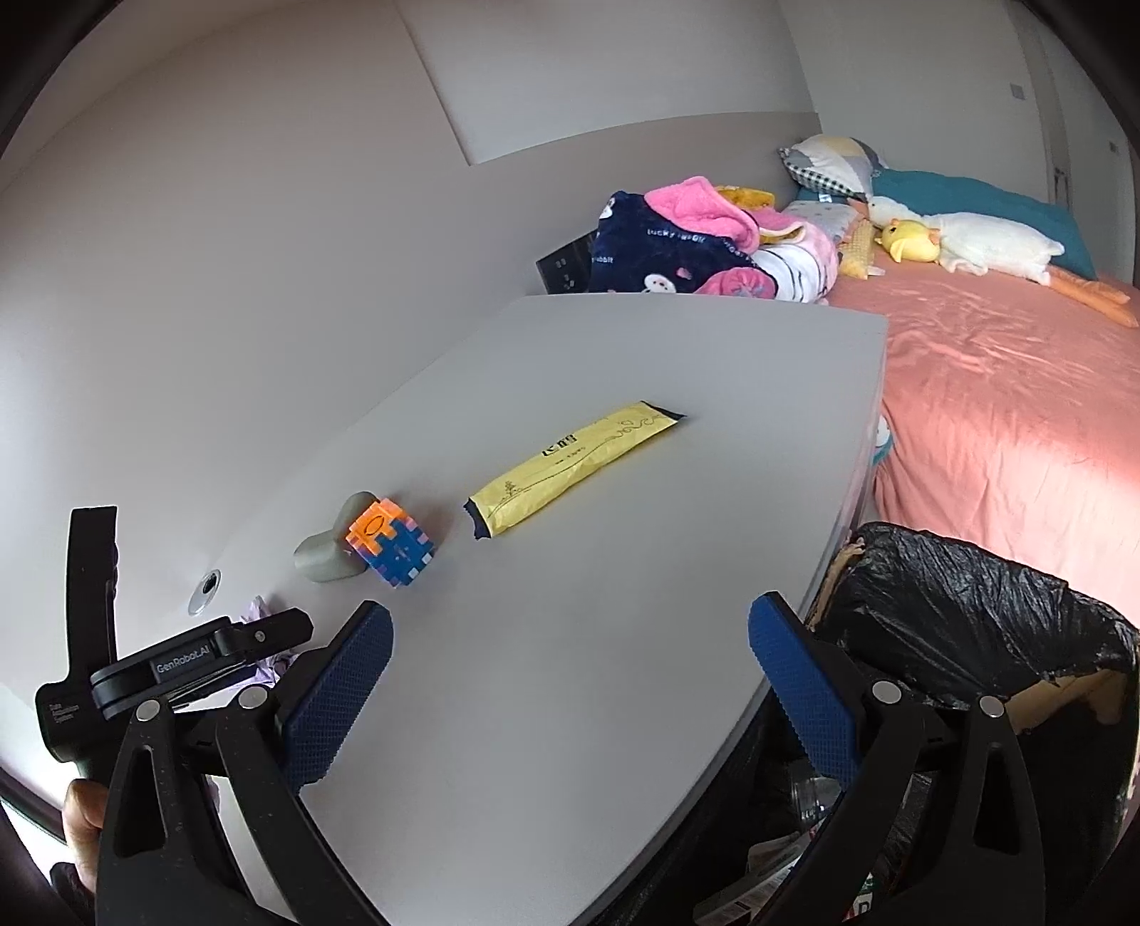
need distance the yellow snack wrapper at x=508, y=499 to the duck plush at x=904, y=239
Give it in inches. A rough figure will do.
56 in

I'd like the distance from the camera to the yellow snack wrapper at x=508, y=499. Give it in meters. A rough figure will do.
0.26 m

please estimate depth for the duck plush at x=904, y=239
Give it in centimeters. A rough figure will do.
88 cm

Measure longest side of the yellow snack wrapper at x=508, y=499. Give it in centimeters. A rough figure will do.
14 cm

